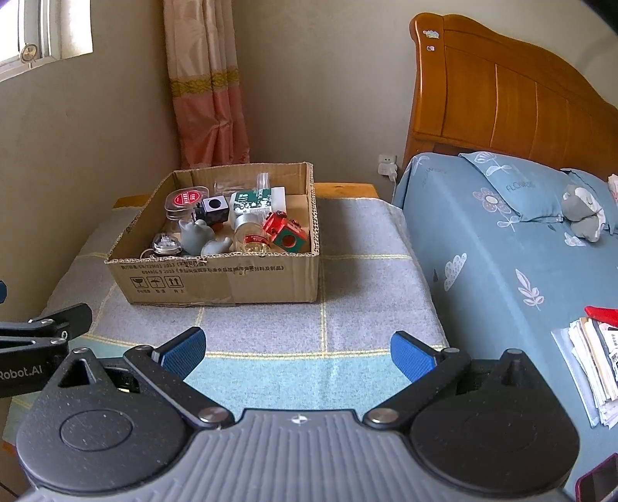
Compute the depth of the spot at pixel column 87, row 300 in camera coordinates. (Unit: cm) A rough figure will do. Just the number.
=> 34
Range to the spot at pixel column 148, row 40? (Unit: cm) A rough figure will do. Just the number.
=> 58
Can you tell how far the spot at pixel column 229, row 460 is from the camera? (Unit: cm) A rough figure will do. Just the number.
=> 4
farther from camera: the spot at pixel column 82, row 124 or the spot at pixel column 299, row 379?
=> spot at pixel column 82, row 124
Find the depth of the spot at pixel column 414, row 94. (Unit: cm) A rough figure will do. Just the number.
=> 94
Find the depth of the spot at pixel column 353, row 155. (Unit: cm) A rough figure will do. Just the number.
=> 124
Next, the distance between the spot at pixel column 299, row 379 and the spot at pixel column 148, row 40. (Unit: cm) A rough figure will do. Just the number.
=> 96
Distance from the spot at pixel column 353, row 155 to the spot at pixel column 229, row 460? (Unit: cm) A rough figure will do. Just the number.
=> 133
